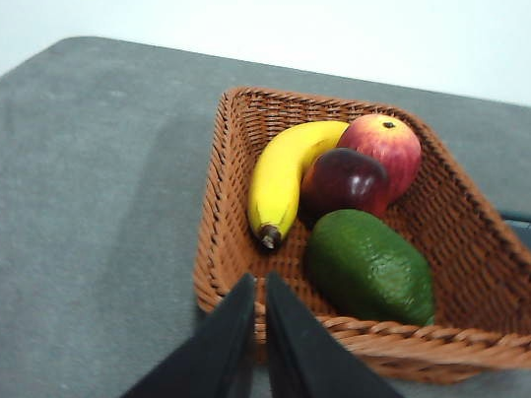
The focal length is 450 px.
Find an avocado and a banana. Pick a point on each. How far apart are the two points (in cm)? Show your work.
Avocado: at (364, 267), depth: about 24.5 cm
Banana: at (291, 151), depth: about 35.8 cm
Difference across the image: about 7.8 cm
Depth difference = 35.8 - 24.5 = 11.3 cm
Straight-line distance = sqrt(difference across the image^2 + depth difference^2) = sqrt(7.8^2 + 11.3^2) = 13.7 cm
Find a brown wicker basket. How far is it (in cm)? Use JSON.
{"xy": [501, 316], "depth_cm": 25.3}
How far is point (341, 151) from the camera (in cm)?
32.6
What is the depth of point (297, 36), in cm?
69.7
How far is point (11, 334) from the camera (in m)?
0.235
